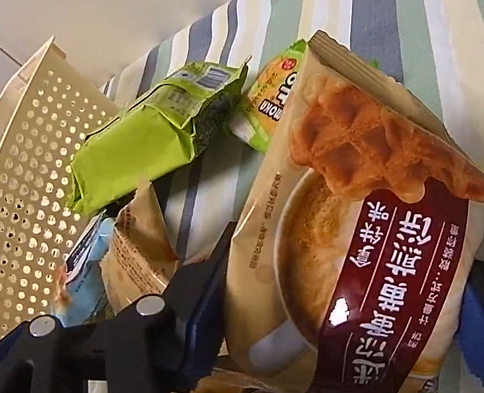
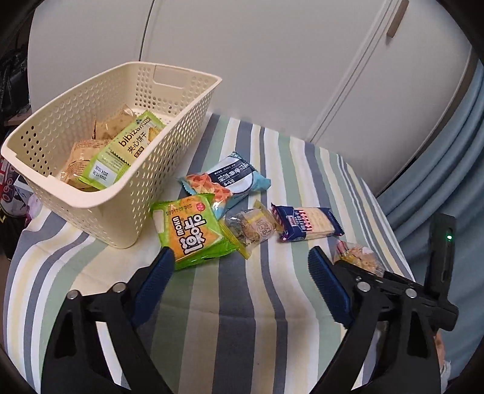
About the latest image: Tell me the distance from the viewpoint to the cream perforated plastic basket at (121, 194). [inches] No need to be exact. 4 in
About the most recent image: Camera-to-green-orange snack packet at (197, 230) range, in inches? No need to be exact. 7 in
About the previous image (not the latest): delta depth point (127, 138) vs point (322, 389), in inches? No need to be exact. 5 in
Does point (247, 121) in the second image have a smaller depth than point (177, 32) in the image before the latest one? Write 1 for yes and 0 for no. 0
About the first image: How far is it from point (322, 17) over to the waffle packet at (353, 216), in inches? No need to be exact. 8 in
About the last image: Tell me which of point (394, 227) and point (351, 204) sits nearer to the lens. point (351, 204)
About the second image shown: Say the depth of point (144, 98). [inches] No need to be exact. 12 in
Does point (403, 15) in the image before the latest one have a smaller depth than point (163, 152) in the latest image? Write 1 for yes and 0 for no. 0
